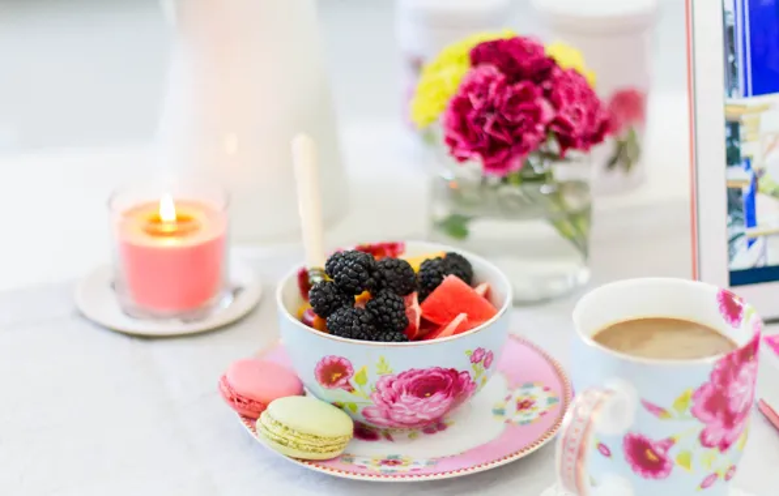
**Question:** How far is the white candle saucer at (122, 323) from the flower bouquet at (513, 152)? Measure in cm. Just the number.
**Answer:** 26

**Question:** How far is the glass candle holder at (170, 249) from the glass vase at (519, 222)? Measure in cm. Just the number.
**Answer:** 21

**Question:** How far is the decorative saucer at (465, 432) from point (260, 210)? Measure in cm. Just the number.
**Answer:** 29

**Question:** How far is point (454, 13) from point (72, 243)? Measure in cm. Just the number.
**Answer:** 30

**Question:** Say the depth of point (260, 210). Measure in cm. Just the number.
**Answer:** 121

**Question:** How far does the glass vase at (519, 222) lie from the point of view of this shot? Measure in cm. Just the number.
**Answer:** 113

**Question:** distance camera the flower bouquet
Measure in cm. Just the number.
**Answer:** 108

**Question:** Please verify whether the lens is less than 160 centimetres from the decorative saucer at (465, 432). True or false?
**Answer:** True.

